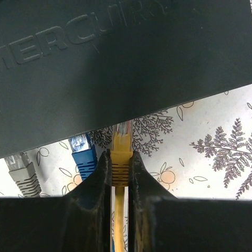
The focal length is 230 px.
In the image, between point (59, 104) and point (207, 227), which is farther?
point (59, 104)

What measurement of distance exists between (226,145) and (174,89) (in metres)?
0.061

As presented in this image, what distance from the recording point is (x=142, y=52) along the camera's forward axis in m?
0.111

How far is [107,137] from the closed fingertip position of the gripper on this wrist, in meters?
0.015

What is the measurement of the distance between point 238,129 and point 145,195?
0.096 m

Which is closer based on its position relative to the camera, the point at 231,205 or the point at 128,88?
the point at 231,205

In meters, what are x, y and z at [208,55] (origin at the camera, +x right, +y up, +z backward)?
(0.040, 0.034, -0.110)

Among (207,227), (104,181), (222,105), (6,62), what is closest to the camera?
(207,227)

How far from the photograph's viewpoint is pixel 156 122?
0.146m

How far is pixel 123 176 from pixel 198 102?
0.072 meters

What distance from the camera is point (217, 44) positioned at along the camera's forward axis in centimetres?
10.9

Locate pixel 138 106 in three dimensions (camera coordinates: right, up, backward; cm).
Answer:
(0.7, 1.0, -11.7)

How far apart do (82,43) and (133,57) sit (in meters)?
0.026

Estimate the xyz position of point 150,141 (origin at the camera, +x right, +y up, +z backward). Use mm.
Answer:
(16, -10, -150)

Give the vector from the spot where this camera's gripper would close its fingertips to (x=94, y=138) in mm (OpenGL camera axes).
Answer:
(-17, 11, -2)

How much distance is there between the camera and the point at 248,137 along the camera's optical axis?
147 millimetres

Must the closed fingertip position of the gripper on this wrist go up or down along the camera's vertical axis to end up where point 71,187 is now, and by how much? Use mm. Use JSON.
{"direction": "down", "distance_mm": 24}

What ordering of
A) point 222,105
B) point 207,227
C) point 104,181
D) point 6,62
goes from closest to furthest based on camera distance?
1. point 207,227
2. point 104,181
3. point 6,62
4. point 222,105

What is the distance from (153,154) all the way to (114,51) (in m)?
0.072

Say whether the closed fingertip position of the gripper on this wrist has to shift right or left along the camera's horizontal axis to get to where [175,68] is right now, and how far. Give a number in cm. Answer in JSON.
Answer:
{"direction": "right", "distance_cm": 2.8}

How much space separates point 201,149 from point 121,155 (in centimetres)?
5.8

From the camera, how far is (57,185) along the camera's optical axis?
0.527 ft

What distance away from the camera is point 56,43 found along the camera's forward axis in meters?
0.111

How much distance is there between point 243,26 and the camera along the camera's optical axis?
106 mm

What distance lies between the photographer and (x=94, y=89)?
116 mm

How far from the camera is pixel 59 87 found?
117 mm

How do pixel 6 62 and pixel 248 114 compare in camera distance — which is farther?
pixel 248 114
